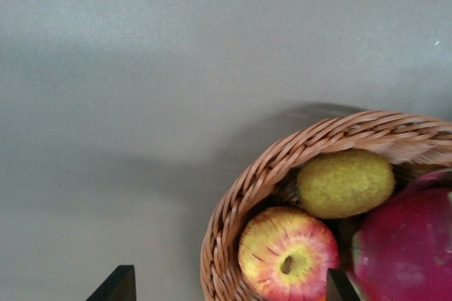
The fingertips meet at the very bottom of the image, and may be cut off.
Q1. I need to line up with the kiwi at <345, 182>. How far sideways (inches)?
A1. Right by 3 in.

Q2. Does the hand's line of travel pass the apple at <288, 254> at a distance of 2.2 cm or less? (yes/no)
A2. No.

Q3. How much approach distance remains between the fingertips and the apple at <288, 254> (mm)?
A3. 57 mm.

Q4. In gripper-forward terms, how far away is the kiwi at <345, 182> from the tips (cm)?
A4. 5 cm.

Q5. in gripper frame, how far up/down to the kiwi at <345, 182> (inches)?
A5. Up by 2 in.

